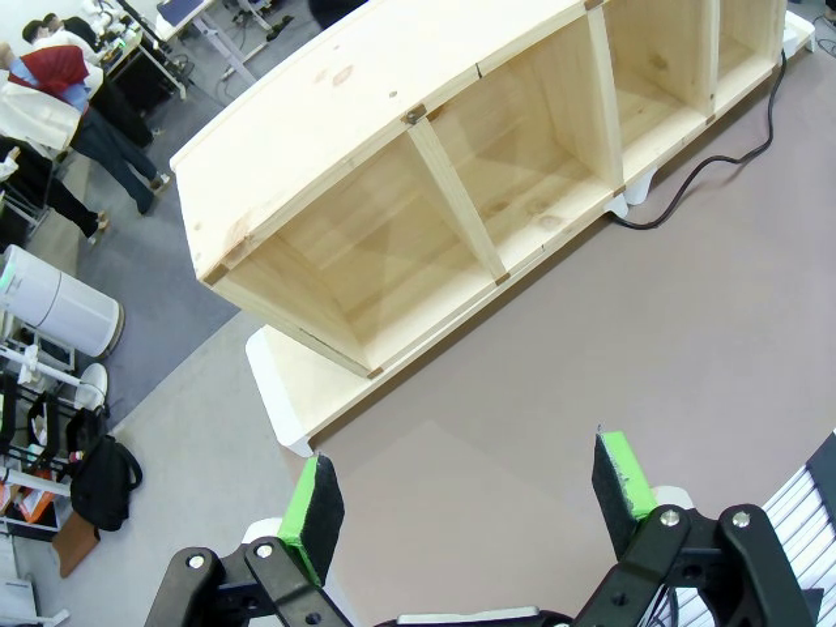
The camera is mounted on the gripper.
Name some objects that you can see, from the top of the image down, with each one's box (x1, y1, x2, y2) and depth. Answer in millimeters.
white desk: [154, 0, 265, 85], 2447 mm
wooden cubby shelf: [172, 0, 786, 444], 601 mm
white desk: [106, 27, 185, 99], 3078 mm
white cylindrical bin: [0, 246, 123, 357], 2115 mm
black backpack: [71, 435, 142, 532], 1892 mm
brown cardboard piece: [52, 512, 99, 579], 2003 mm

